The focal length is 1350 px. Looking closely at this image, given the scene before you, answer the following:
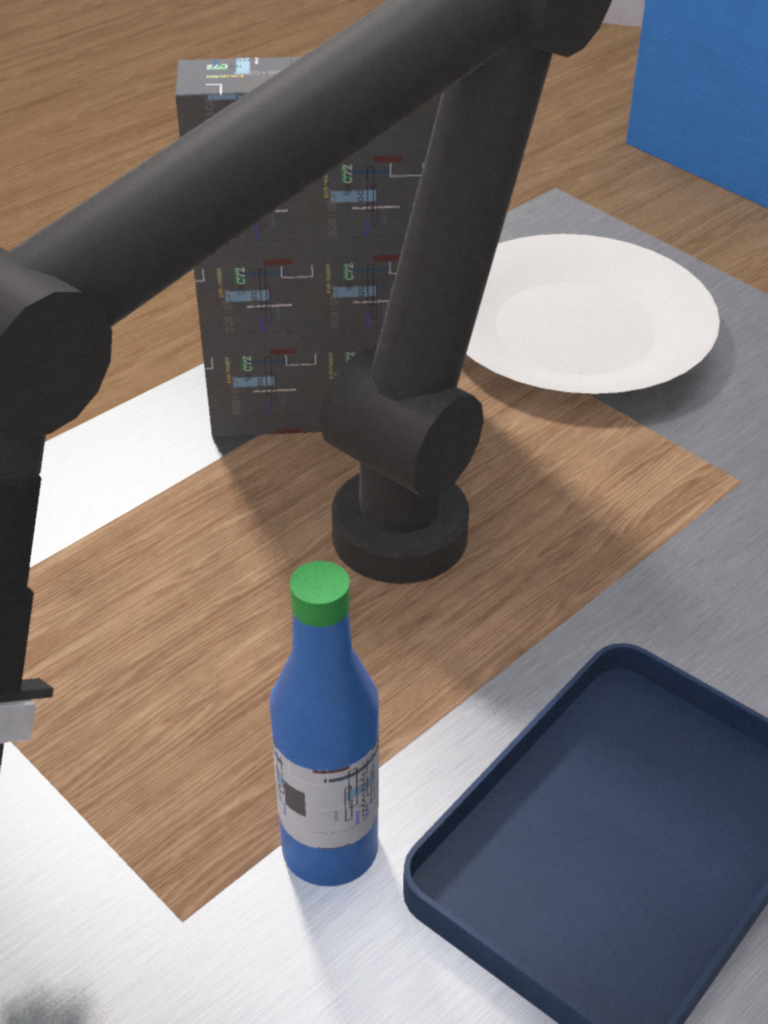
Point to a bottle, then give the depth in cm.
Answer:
(325,737), 71.7 cm

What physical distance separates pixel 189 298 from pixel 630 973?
214.3 centimetres

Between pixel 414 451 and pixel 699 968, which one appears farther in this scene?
pixel 414 451

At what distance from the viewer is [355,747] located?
0.729 metres

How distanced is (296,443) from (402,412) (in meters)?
0.222

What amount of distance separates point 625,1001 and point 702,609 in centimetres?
31.8

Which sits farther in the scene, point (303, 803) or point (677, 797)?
point (677, 797)

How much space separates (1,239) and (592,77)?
157.1 centimetres

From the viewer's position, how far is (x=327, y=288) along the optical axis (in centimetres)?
103.2

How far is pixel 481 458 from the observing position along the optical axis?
43.49 inches

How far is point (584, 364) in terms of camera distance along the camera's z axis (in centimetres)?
119.3

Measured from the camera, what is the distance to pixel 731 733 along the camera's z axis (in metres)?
0.895

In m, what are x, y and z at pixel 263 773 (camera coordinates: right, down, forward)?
(-0.078, 0.169, 0.873)

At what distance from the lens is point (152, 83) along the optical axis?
11.284 feet

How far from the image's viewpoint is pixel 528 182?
307.7cm

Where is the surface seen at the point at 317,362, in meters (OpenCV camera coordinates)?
(-0.053, -0.119, 1.079)

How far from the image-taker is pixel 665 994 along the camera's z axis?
76.0 centimetres

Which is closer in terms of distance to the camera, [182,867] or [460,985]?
[460,985]
